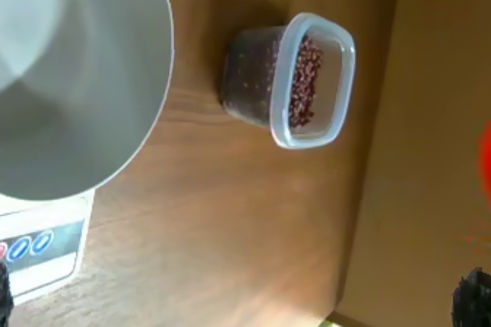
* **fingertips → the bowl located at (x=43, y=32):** 17cm
